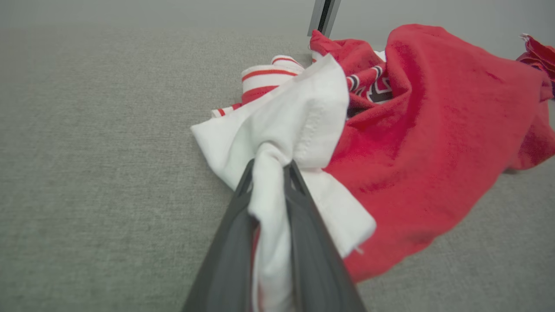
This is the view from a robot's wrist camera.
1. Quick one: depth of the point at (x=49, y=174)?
11.9 centimetres
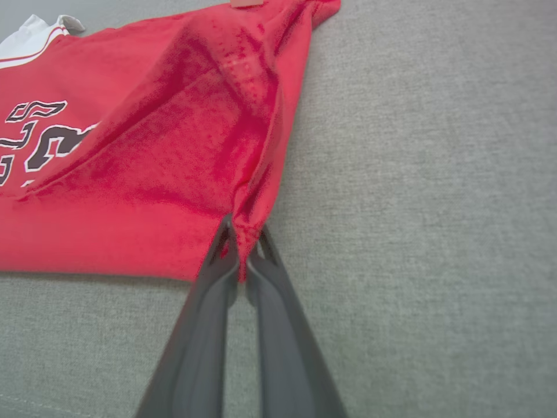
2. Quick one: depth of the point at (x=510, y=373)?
10.3 centimetres
